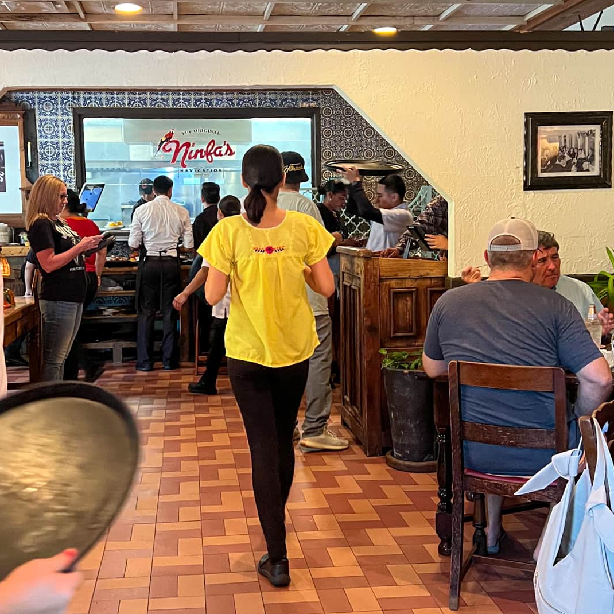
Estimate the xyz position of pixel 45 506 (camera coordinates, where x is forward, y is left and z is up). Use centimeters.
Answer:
(81, 26, -20)

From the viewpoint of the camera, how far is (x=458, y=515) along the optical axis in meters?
3.03

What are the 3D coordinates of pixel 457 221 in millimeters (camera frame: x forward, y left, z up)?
(5215, -970, 552)

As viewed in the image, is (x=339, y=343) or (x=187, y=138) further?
(x=187, y=138)

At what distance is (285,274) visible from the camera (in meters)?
3.17

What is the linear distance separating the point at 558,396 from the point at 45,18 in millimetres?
6493

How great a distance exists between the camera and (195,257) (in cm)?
723

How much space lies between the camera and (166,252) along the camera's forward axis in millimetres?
7436

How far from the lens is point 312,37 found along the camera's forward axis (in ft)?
16.5

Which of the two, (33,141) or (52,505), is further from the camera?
(33,141)

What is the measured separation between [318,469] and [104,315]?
4033 millimetres

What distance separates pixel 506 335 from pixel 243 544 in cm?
151

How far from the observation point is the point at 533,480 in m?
2.58

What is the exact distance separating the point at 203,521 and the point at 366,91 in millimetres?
2836

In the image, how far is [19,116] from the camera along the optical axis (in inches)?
374

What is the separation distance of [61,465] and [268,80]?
4.48 m

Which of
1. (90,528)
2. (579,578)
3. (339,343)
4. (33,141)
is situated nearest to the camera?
(90,528)

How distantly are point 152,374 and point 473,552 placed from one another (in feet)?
15.1

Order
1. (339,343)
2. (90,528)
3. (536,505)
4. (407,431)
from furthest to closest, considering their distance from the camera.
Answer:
(339,343), (407,431), (536,505), (90,528)

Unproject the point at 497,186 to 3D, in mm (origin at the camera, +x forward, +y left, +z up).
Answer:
(5263, -1239, 788)

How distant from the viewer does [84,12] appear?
7270 millimetres

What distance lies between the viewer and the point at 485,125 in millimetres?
5200

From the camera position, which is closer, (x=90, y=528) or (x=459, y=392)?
(x=90, y=528)
